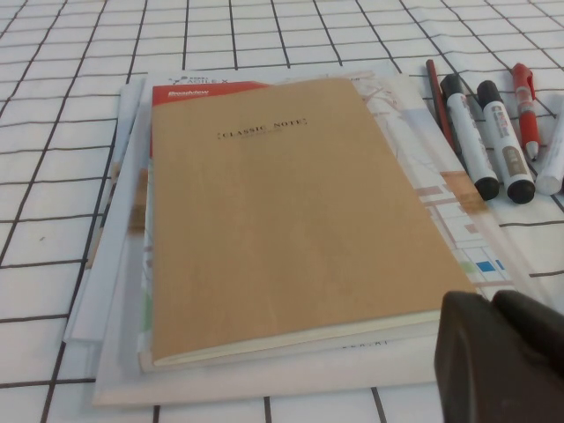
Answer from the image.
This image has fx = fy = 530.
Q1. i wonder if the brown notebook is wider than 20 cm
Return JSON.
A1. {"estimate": false}

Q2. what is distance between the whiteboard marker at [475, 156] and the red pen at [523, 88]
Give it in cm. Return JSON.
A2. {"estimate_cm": 11.6}

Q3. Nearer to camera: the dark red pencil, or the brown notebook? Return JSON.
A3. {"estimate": "brown notebook"}

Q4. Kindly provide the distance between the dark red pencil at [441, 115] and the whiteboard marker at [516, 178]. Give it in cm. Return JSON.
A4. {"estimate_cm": 9.1}

